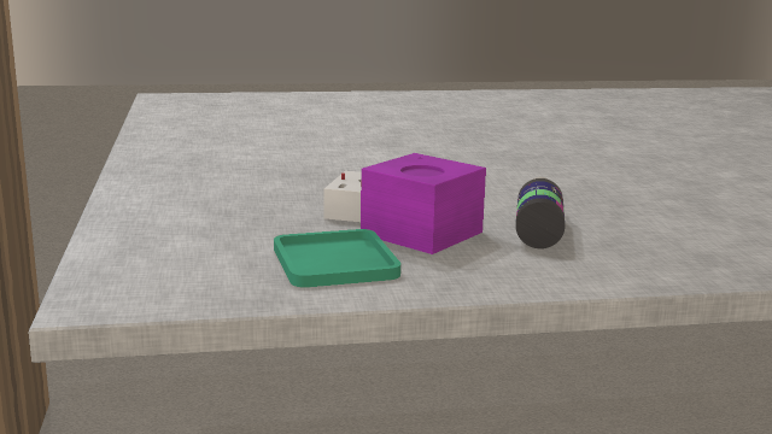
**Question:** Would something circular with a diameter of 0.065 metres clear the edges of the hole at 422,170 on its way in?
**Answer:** no

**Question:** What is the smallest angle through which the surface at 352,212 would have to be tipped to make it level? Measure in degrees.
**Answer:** 90 degrees

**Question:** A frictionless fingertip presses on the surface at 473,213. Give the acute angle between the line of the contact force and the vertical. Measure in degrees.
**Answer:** 90 degrees

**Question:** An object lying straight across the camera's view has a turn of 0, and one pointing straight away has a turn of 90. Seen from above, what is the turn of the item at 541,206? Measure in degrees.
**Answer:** 81 degrees

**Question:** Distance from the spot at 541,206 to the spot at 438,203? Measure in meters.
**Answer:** 0.104 metres

